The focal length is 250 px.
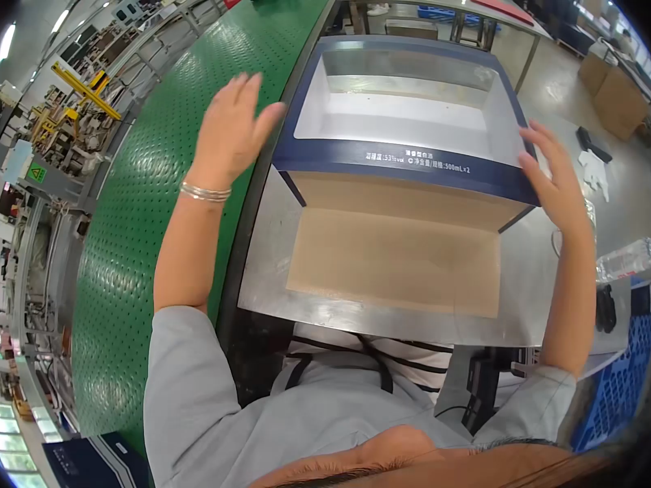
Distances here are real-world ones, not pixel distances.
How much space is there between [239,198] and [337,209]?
0.21m

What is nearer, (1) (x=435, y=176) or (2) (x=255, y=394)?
(1) (x=435, y=176)

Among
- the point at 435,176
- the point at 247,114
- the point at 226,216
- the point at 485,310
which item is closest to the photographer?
the point at 247,114

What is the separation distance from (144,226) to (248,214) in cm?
35.5

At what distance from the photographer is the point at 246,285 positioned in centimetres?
45.9

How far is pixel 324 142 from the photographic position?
1.063ft

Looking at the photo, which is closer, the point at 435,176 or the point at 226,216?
the point at 435,176

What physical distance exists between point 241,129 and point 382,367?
0.48 meters

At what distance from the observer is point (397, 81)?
21.87 inches

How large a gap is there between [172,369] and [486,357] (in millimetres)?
1106

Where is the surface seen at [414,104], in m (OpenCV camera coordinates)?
(0.212, -0.330, 0.496)

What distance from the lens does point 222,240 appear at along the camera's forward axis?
1.597ft

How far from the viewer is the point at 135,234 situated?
1.854 feet

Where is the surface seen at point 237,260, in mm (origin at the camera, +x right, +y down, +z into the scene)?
(-174, 33, 474)

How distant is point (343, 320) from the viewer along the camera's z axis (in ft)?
1.34

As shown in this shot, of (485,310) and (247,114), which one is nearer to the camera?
(247,114)

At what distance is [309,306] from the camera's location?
0.42 meters

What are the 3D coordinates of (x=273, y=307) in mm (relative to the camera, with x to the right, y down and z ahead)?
(-95, 114, 434)

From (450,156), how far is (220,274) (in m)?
0.45

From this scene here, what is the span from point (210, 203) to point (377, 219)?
0.29 m

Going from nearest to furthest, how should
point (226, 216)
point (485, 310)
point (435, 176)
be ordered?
point (435, 176) → point (485, 310) → point (226, 216)

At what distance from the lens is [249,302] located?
0.45 m

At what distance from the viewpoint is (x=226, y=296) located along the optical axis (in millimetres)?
453
